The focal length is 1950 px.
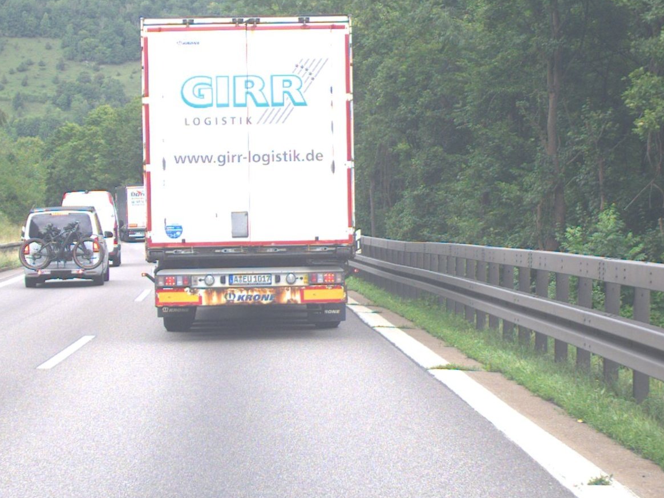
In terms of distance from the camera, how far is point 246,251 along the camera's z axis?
907 inches

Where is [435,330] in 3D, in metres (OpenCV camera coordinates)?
(1.42, 1.10, 26.85)

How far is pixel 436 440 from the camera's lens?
13.4 meters

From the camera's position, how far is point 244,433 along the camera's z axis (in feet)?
45.8

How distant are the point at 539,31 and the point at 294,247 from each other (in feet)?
69.3

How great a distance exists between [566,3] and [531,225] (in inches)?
396

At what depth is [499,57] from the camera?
48248 millimetres

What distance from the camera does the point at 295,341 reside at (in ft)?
78.6

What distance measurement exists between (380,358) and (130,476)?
31.5 ft

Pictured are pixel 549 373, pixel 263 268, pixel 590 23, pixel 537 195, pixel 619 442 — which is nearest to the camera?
pixel 619 442

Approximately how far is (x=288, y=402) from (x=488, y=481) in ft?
16.8

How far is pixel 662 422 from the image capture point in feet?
47.7

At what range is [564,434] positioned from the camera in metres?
13.9

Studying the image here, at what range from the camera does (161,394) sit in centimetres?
1706

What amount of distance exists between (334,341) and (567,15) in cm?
1848

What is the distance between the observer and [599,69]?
47.0 metres

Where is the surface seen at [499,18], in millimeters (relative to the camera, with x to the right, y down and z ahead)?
(3732, -5077, 43520)

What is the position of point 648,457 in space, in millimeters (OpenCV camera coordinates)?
(2053, 1346, 12764)

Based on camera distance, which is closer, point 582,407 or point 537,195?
point 582,407

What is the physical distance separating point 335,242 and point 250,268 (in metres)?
3.85

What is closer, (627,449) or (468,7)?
(627,449)

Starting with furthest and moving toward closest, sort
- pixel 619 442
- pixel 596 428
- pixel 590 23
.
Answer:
pixel 590 23, pixel 596 428, pixel 619 442

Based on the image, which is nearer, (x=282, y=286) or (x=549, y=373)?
(x=549, y=373)
